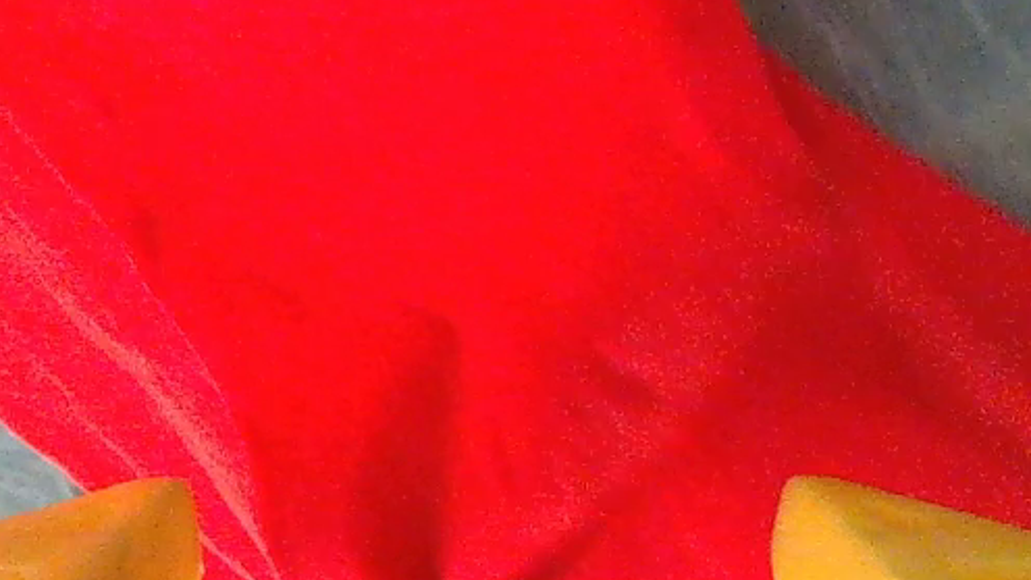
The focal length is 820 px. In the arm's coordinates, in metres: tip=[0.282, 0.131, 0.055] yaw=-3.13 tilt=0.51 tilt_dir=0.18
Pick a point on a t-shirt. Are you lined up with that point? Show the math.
T-shirt: pixel (433, 92)
Where the gripper would land: (606, 330)
Gap right in the picture: about -0.028 m
Gap up in the picture: about 0.033 m
Picture right, in the arm's axes = (cos(yaw), sin(yaw)) = (cos(-3.13), sin(-3.13)) = (-1.000, -0.012)
Picture up, in the arm's axes = (-sin(yaw), cos(yaw)) = (0.012, -1.000)
Move = gap right * picture right + gap up * picture up = -0.028 * (-1.000, -0.012) + 0.033 * (0.012, -1.000) = (0.028, -0.033) m
Target = tip + move = (0.282, 0.131) + (0.028, -0.033) = (0.310, 0.098) m
Length of the move = sqrt(0.028^2 + (-0.033)^2) = 0.043 m
Lined up (within 0.02 m)? 0.043 >= 0.02, so no
